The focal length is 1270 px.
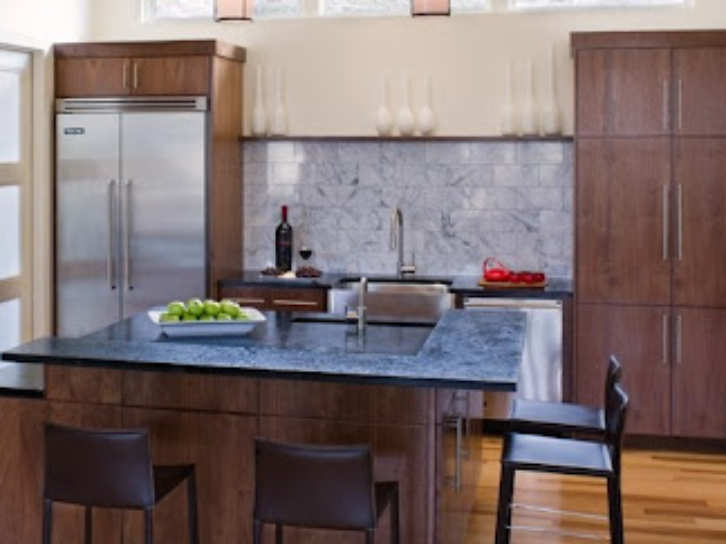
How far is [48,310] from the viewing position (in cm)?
740

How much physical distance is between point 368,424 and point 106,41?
15.5ft

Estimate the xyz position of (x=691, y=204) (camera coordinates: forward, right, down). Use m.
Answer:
(7.02, 1.76, -0.36)

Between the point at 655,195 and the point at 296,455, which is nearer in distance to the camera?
the point at 296,455

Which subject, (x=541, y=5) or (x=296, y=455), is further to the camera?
(x=541, y=5)

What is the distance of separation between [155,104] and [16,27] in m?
0.90

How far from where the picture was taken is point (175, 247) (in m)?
7.35

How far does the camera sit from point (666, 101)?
702 centimetres

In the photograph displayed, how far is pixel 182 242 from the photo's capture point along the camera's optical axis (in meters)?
7.34

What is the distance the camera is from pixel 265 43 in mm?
7877

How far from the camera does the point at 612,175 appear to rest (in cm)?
706

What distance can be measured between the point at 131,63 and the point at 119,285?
4.28 feet

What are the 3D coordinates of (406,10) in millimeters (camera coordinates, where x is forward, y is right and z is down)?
(7752, 260, -1588)

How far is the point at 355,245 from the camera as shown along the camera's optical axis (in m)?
7.89

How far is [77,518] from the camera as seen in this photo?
4.23 meters

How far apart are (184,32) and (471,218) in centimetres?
215

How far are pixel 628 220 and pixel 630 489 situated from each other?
5.02 feet

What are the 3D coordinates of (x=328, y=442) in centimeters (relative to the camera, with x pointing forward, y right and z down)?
(400, -11, 54)

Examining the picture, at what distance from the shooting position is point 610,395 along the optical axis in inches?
170

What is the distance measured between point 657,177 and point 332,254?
2.02m
